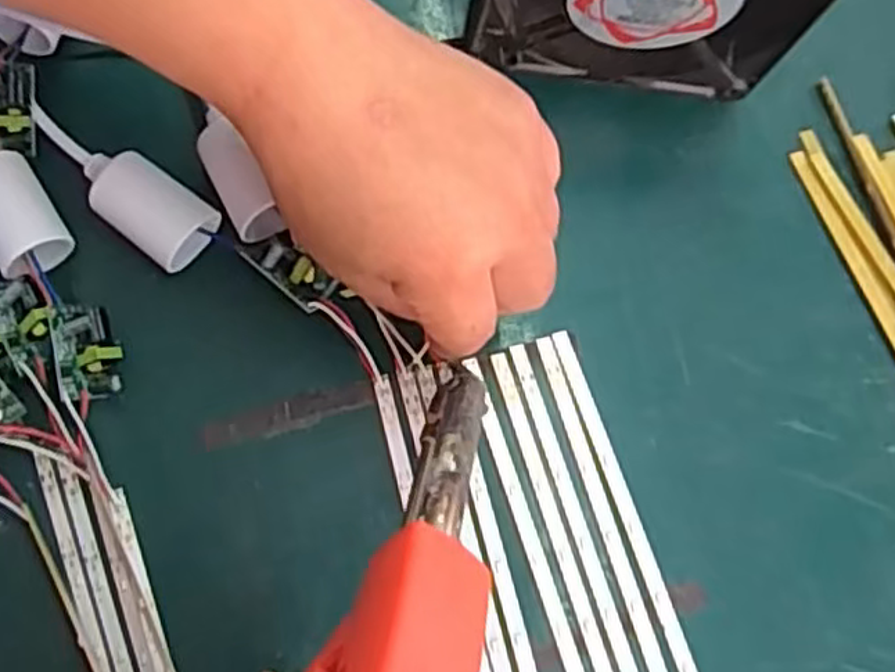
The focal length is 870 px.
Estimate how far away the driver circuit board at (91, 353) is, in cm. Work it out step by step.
Endpoints: (82, 306), (82, 401)
True span: about 3.6 cm
Span in the image = 401 - 306 = 95 px
Depth = focal length * true span / span in the image = 870 * 3.6 / 95 = 33.0 cm
